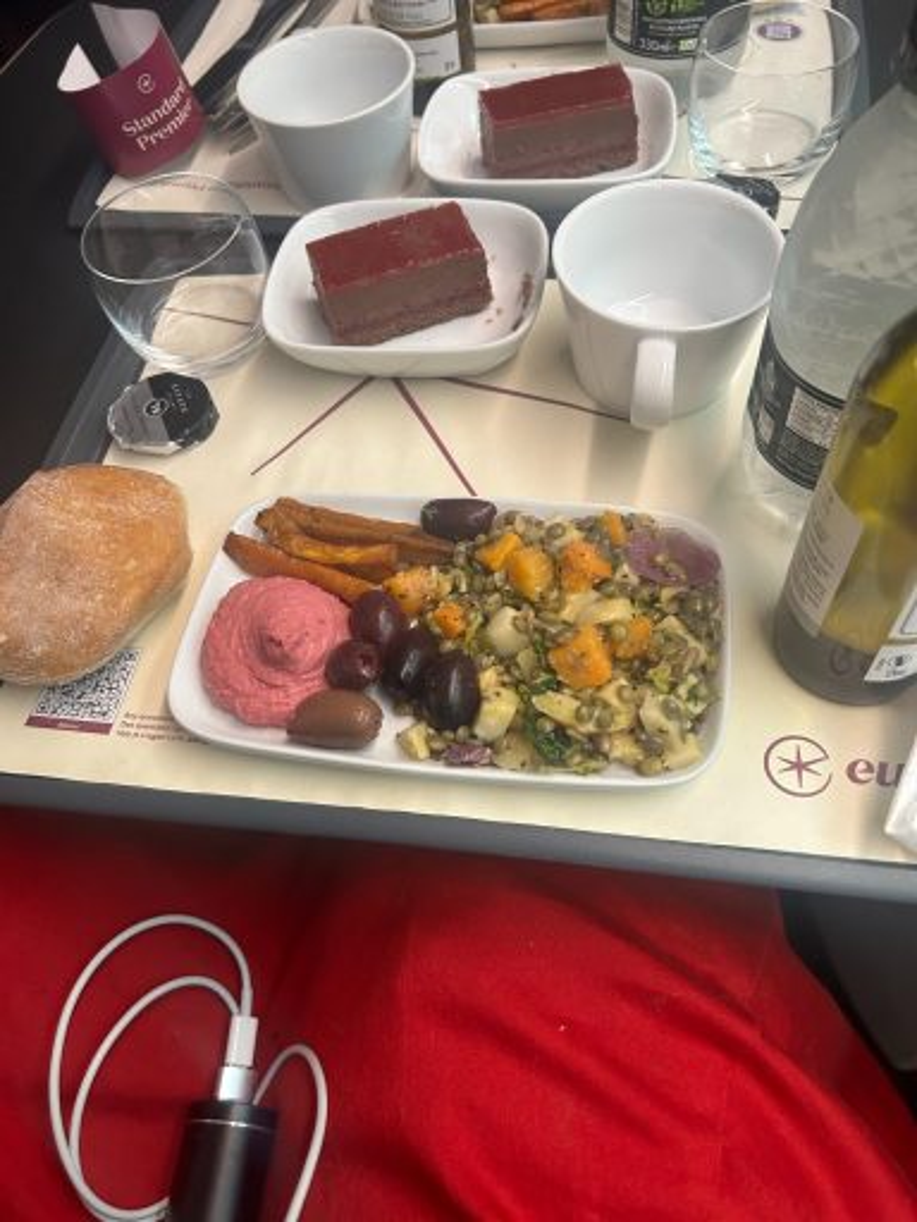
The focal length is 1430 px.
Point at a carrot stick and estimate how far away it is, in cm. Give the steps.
Pixel: (292, 566)
Edge pixels: (223, 545), (373, 588)
Size in pixels = √((373 − 223)² + (588 − 545)²) = 156 px
Real size ≈ 5.9 cm
Depth = focal length × real size ÷ size in pixels = 1430 × 5.9 ÷ 156 = 54.1 cm
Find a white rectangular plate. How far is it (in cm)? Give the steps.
Pixel: (385, 745)
Edge pixels: (175, 659), (724, 698)
Size in pixels = √((724 − 175)² + (698 − 659)²) = 550 px
Real size ≈ 19.5 cm
Depth = focal length × real size ÷ size in pixels = 1430 × 19.5 ÷ 550 = 50.7 cm
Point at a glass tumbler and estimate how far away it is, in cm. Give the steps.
Pixel: (180, 270)
Edge pixels: (139, 182), (223, 368)
Size in pixels = √((223 − 139)² + (368 − 182)²) = 204 px
Real size ≈ 9.0 cm
Depth = focal length × real size ÷ size in pixels = 1430 × 9.0 ÷ 204 = 63.1 cm
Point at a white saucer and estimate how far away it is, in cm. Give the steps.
Pixel: (428, 344)
Edge pixels: (263, 311), (543, 282)
Size in pixels = √((543 − 263)² + (311 − 282)²) = 281 px
Real size ≈ 11.8 cm
Depth = focal length × real size ÷ size in pixels = 1430 × 11.8 ÷ 281 = 60.0 cm
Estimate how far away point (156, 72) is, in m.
0.664
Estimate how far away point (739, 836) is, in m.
0.479
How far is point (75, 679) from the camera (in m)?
0.517
